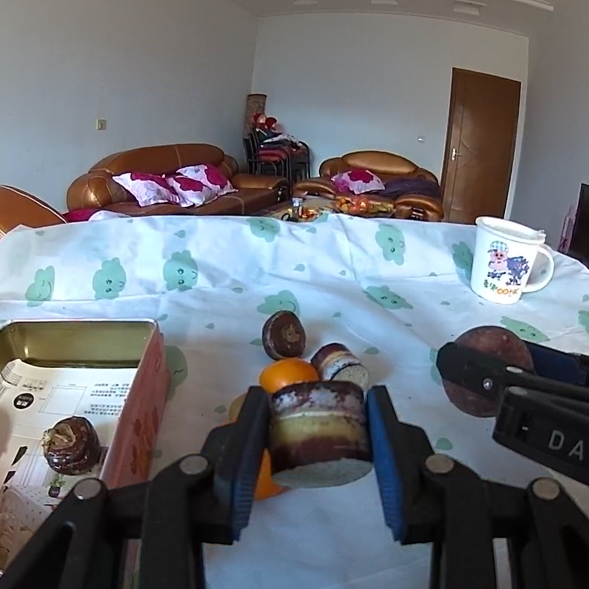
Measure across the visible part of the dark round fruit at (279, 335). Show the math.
Actual size ≈ 3.6 cm
Opposite edges: (262, 337), (305, 332)
Size in the image = sqrt((305 - 262)^2 + (337 - 332)^2) = 43 px
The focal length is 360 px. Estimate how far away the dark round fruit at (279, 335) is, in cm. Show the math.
Distance = focal length * actual size / size in the image = 360 * 3.6 / 43 = 30.1 cm
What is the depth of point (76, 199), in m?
2.066
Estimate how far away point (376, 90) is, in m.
3.793
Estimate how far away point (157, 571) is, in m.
0.044
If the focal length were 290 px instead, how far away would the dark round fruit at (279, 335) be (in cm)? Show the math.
Distance = focal length * actual size / size in the image = 290 * 3.6 / 43 = 24.3 cm
